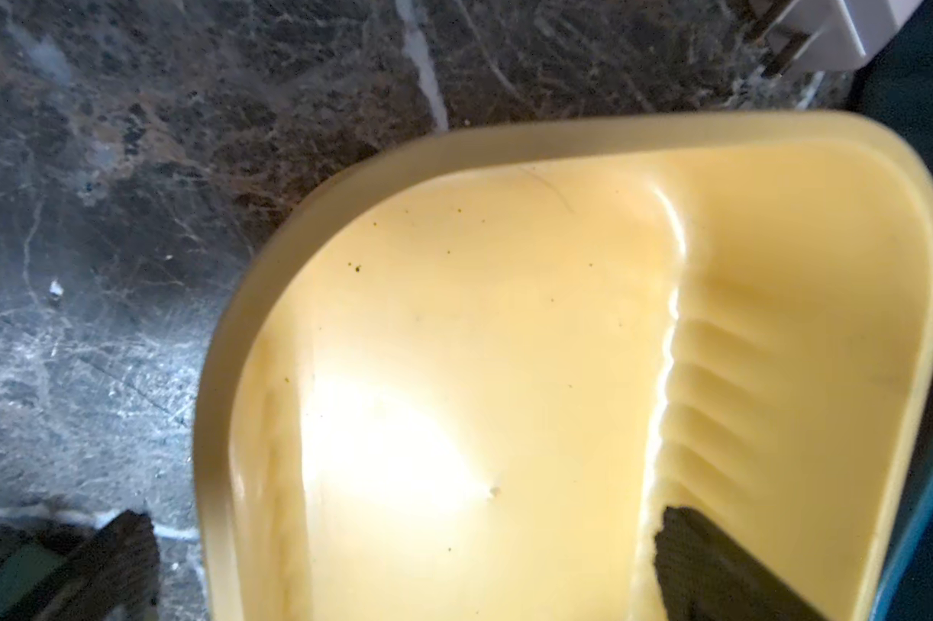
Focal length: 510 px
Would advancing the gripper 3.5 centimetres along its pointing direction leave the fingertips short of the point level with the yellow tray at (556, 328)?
Yes
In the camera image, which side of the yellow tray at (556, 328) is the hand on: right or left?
Left
